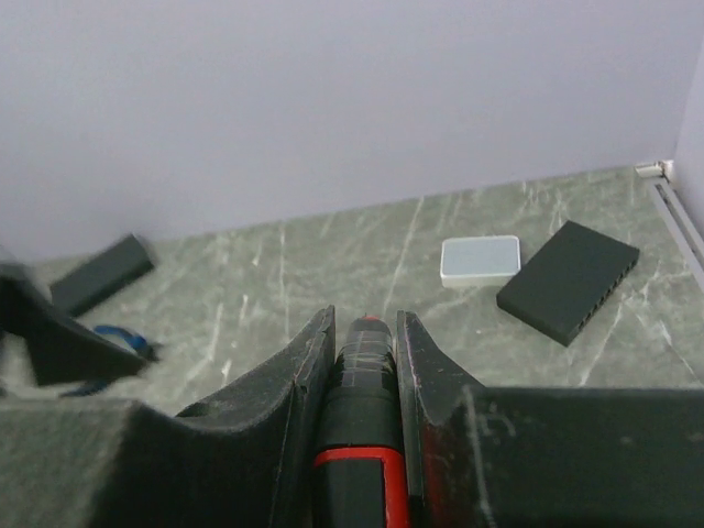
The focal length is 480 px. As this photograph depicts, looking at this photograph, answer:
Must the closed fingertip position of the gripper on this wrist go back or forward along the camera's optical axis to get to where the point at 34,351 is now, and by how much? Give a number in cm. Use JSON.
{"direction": "forward", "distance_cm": 20.5}

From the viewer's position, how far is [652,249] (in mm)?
584

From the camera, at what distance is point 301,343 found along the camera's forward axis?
0.11 meters

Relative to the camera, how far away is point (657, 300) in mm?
536

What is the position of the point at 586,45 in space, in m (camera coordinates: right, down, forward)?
(0.299, -0.278, 0.582)

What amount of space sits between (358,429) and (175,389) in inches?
24.39

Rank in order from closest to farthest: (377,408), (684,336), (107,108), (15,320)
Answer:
(377,408) → (15,320) → (684,336) → (107,108)

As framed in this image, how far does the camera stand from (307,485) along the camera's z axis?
9.5 cm

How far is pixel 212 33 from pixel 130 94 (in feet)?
0.54

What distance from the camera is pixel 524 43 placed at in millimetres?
589

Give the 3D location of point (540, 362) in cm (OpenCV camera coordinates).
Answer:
(21.5, 11.2, 52.9)

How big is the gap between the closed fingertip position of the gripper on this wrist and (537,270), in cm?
49.1

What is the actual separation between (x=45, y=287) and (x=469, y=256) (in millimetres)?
757

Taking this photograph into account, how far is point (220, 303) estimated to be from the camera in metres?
0.74

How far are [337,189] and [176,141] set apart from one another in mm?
255

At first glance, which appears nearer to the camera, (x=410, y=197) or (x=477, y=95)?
(x=477, y=95)

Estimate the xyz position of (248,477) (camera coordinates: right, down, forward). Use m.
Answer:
(-0.012, 0.026, 0.058)

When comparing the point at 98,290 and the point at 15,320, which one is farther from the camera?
the point at 98,290

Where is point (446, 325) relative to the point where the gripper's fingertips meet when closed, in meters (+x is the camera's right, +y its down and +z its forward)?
(0.114, 0.059, 0.450)

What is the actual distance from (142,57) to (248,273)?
0.33m

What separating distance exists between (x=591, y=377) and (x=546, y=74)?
39.3cm

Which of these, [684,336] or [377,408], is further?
[684,336]

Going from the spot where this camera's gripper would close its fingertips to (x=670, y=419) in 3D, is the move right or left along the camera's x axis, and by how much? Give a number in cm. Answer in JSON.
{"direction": "right", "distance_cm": 1.7}

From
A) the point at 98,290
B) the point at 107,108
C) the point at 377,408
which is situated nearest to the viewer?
the point at 377,408

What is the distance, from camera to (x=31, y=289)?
0.34 metres

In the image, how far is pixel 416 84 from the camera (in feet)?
2.11

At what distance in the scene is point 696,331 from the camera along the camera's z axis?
0.50m
